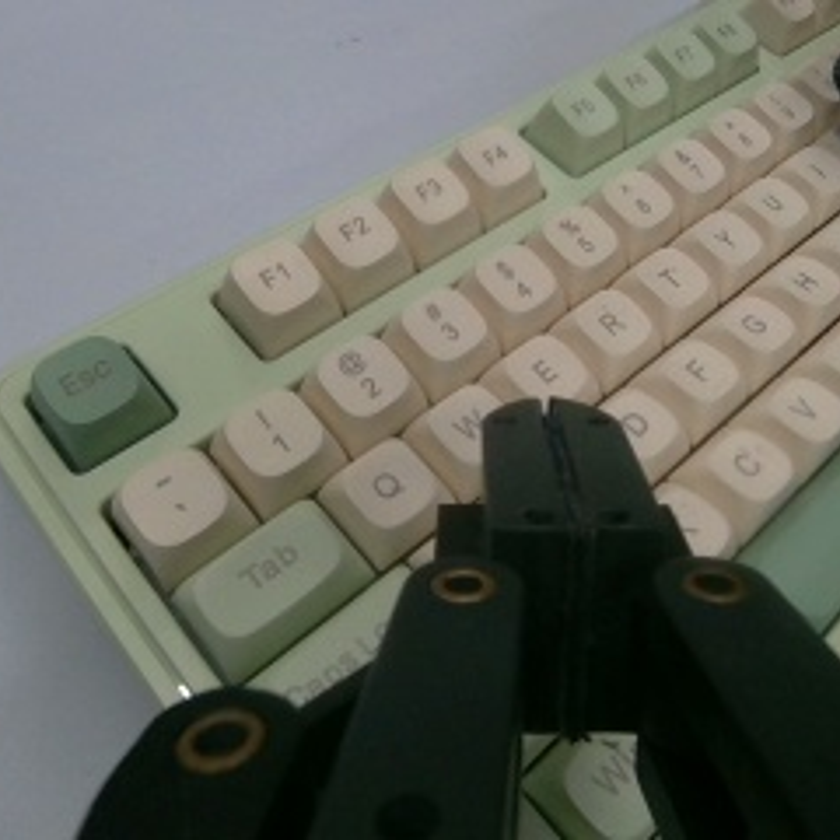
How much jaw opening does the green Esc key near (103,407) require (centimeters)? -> 1.8 cm.
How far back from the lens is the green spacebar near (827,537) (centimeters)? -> 13.3 cm.
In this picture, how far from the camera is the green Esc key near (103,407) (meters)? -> 0.126 m.
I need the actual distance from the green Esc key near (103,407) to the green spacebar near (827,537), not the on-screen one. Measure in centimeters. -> 12.6 cm.
